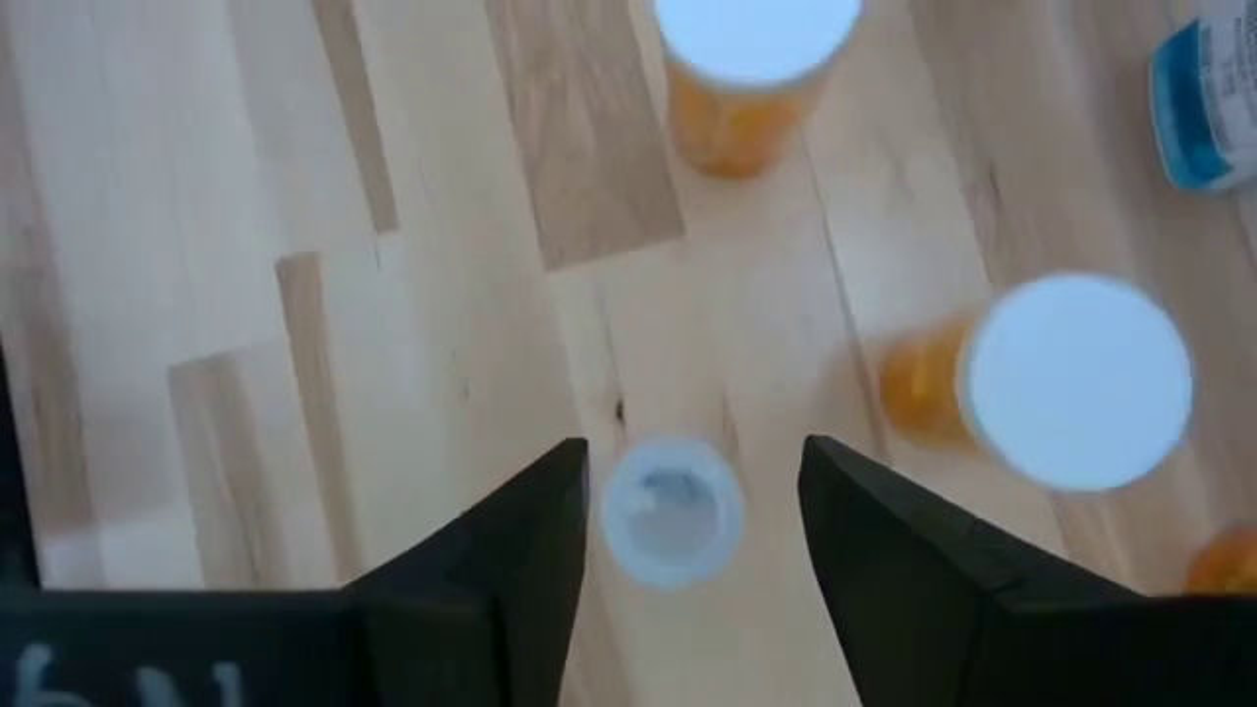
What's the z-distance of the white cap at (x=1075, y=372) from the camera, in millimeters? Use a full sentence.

The z-distance from the camera to the white cap at (x=1075, y=372) is 130 mm.

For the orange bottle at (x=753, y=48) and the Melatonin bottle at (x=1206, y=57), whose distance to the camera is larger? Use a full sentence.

Of the orange bottle at (x=753, y=48) and the Melatonin bottle at (x=1206, y=57), the more remote from the camera is the Melatonin bottle.

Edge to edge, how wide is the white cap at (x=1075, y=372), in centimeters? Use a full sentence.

The width of the white cap at (x=1075, y=372) is 4.4 cm.

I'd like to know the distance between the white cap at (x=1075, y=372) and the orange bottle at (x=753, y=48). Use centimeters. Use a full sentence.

The distance of the white cap at (x=1075, y=372) from the orange bottle at (x=753, y=48) is about 9.5 cm.

